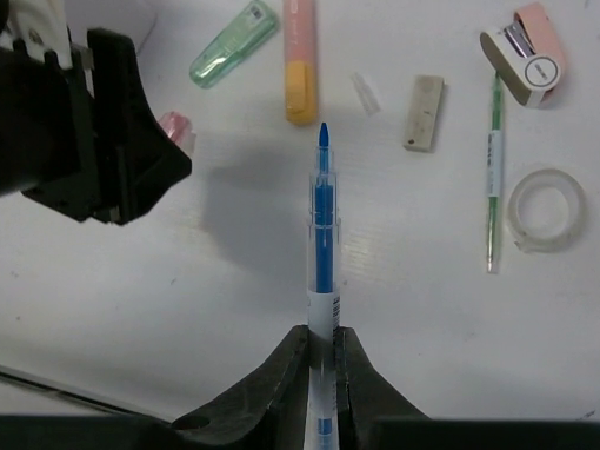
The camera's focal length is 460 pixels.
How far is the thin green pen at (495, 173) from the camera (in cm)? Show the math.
Real size ≈ 14.5 cm
Endpoints: (495, 74), (495, 272)
Size in pixels = 272 - 74 = 198 px
Depth = focal length * real size / size in pixels = 460 * 14.5 / 198 = 33.7 cm
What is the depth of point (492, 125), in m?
0.335
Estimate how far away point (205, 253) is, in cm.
37.9
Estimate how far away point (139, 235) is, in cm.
39.4
